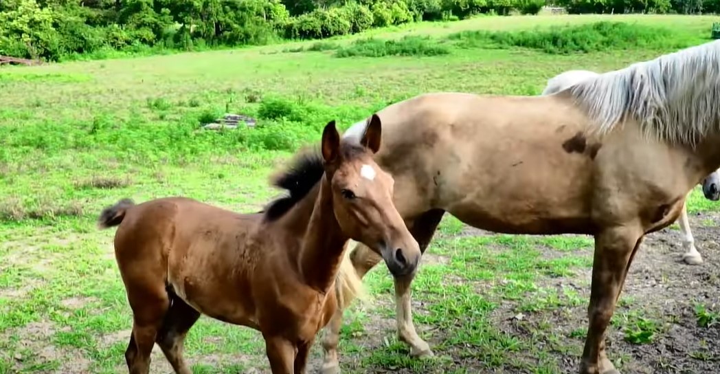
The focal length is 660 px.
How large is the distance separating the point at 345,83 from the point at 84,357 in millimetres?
14071

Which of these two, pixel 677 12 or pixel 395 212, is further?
pixel 677 12

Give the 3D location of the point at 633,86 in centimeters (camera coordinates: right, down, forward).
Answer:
(142, -52, 346)

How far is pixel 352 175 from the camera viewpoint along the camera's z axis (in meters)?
2.39

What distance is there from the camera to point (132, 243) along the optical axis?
2.98 metres

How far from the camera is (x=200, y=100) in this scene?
567 inches

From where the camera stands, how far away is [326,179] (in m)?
2.53

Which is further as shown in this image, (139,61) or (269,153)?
(139,61)

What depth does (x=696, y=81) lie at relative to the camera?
132 inches

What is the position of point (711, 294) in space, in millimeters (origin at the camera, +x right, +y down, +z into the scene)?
(2500, 765, 4727)

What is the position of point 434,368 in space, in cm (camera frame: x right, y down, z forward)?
(42, 102, 373)

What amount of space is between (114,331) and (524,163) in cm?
270

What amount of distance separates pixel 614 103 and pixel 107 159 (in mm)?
7291

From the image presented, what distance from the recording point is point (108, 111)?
513 inches

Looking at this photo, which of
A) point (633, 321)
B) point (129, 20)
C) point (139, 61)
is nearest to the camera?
point (633, 321)

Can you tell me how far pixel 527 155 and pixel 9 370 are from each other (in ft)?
10.0

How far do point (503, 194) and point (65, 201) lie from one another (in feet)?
17.3

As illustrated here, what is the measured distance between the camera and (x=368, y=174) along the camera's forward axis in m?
2.39

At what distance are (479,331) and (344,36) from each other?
2998 centimetres

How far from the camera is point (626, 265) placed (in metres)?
3.43

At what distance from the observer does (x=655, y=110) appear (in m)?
3.35

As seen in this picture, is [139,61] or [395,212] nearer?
[395,212]

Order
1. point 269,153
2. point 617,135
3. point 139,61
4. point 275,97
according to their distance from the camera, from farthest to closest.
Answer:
point 139,61, point 275,97, point 269,153, point 617,135
